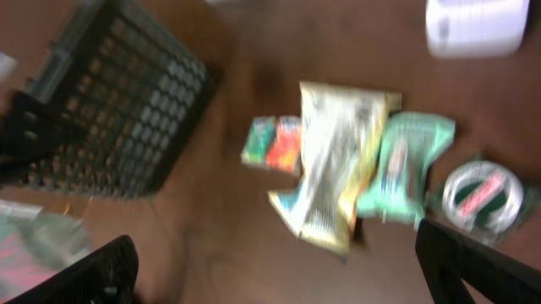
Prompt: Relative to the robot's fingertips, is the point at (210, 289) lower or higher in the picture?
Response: The point at (210, 289) is lower in the picture.

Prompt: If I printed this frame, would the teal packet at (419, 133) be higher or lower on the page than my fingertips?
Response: In the frame, the teal packet at (419, 133) appears higher than the fingertips.

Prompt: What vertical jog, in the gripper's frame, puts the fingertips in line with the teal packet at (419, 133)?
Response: Go 3.2 centimetres down.

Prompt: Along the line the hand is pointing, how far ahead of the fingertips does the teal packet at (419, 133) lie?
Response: Roughly 19.9 centimetres ahead of the tips.

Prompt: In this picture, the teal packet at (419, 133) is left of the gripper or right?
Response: Right for the teal packet at (419, 133).

